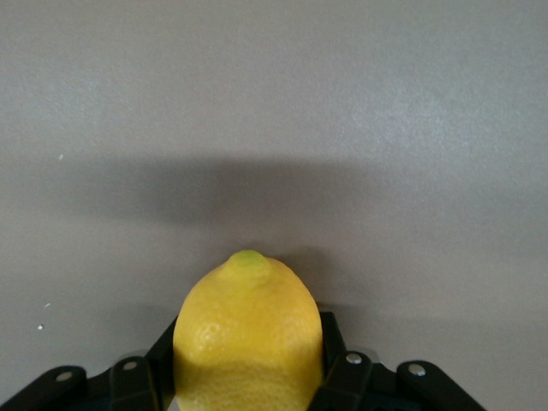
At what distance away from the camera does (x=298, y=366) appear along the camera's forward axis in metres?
0.119

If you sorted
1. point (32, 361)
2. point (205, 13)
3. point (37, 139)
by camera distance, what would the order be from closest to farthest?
point (205, 13), point (37, 139), point (32, 361)

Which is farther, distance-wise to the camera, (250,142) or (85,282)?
(85,282)

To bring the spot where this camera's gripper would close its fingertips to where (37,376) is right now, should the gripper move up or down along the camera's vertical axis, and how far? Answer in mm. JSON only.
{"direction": "down", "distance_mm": 40}

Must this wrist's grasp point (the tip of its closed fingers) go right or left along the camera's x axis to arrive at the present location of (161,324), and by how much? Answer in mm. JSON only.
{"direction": "left", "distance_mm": 51}

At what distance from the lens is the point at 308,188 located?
0.154 metres

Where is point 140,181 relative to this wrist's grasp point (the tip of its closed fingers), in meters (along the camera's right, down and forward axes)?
(-0.057, -0.073, 0.001)

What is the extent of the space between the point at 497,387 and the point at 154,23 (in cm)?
23.6

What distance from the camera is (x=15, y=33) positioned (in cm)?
16.2

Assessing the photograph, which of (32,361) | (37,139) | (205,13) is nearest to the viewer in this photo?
(205,13)

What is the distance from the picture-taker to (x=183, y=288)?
0.171 m

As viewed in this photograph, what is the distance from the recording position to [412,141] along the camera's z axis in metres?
0.145

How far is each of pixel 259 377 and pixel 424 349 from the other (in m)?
0.090

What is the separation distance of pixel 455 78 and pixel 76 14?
17.6 cm

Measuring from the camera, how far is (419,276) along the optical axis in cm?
15.4

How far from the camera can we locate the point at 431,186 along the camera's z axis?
147 mm

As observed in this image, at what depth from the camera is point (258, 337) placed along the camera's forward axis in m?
0.118

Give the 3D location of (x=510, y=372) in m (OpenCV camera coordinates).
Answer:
(0.111, 0.079, 0.155)

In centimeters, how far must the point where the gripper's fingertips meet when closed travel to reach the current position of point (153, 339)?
5.9

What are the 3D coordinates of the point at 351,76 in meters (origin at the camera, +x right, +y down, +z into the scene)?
(0.033, -0.057, 0.144)

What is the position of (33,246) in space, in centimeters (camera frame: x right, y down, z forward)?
(-13.2, 2.2, 17.9)

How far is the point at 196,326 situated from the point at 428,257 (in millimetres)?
106

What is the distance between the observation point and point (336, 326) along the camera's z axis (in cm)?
13.9

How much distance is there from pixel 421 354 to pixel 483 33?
0.146m

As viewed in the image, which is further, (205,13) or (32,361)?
(32,361)

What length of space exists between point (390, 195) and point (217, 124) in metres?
0.086

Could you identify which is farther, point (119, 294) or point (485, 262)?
point (119, 294)
